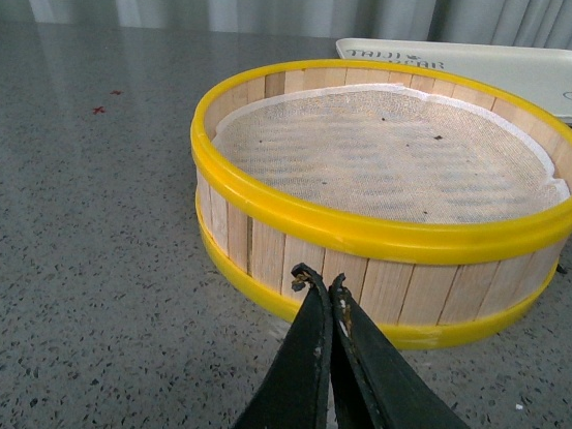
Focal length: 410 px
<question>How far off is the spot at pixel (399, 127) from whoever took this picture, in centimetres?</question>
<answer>31.7cm</answer>
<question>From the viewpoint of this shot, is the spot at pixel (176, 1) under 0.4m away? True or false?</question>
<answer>False</answer>
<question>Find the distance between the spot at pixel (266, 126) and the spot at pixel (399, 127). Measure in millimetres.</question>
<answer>103mm</answer>
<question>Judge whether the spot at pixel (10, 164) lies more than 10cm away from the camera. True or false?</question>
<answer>True</answer>
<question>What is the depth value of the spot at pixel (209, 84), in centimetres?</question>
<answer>46.5cm</answer>
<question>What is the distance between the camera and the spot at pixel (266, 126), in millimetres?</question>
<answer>303mm</answer>
